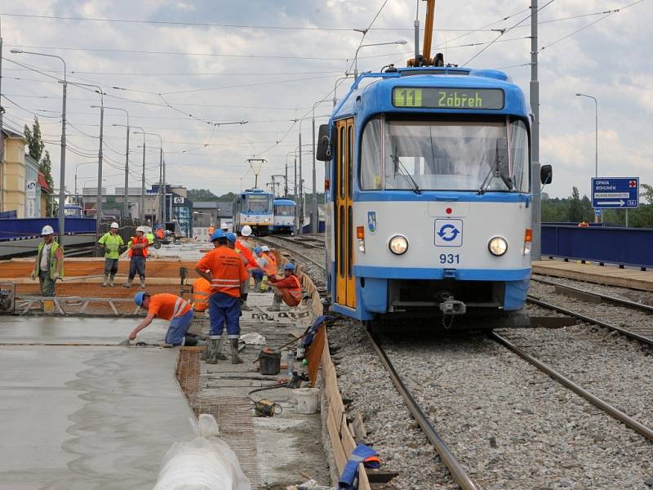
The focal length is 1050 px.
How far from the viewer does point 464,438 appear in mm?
8211

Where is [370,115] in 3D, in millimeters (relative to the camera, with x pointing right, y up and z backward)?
(525, 1557, -12648)

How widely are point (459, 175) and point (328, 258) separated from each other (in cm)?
414

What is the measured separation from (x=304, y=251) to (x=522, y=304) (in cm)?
3255

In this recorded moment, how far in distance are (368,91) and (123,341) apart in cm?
606

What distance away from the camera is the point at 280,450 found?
9523 mm

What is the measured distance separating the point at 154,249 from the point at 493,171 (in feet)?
144

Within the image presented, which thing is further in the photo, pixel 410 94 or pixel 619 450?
pixel 410 94

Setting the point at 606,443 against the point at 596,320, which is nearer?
the point at 606,443

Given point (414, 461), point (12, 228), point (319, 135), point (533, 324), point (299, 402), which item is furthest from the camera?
point (12, 228)

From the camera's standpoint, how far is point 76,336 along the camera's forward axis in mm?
17047

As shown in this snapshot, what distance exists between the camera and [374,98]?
495 inches

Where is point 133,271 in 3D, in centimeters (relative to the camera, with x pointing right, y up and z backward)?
(-498, -68, -2711)

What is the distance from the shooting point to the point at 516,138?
1273 centimetres

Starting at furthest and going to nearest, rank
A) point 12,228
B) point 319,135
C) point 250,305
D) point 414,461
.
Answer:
point 12,228 → point 250,305 → point 319,135 → point 414,461

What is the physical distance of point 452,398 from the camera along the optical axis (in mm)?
9781

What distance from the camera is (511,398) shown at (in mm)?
9719

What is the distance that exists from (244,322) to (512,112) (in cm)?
862

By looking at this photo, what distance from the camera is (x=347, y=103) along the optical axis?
1420cm

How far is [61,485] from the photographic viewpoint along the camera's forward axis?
778 cm

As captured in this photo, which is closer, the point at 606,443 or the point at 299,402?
the point at 606,443

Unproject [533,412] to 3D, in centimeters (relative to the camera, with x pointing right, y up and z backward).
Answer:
(179, -145, -909)

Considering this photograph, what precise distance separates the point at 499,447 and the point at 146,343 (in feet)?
30.7
